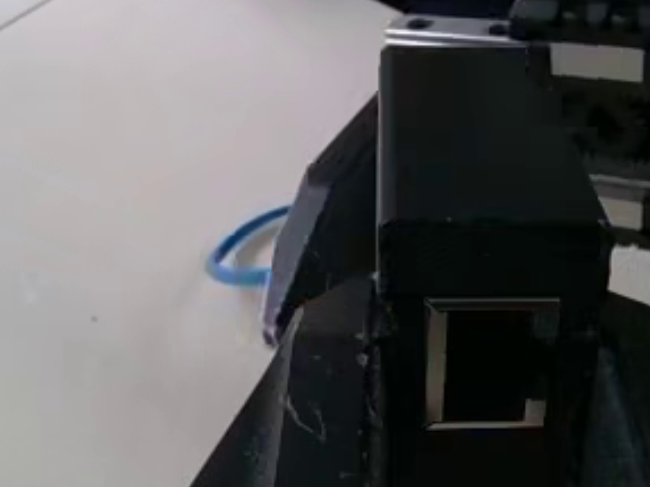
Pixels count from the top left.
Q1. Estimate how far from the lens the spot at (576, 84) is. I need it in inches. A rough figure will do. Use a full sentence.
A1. The spot at (576, 84) sits 6 inches from the camera.

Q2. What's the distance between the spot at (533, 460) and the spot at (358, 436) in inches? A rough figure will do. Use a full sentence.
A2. The vector from the spot at (533, 460) to the spot at (358, 436) has a length of 1 inch.

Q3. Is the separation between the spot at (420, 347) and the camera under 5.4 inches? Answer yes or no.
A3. yes

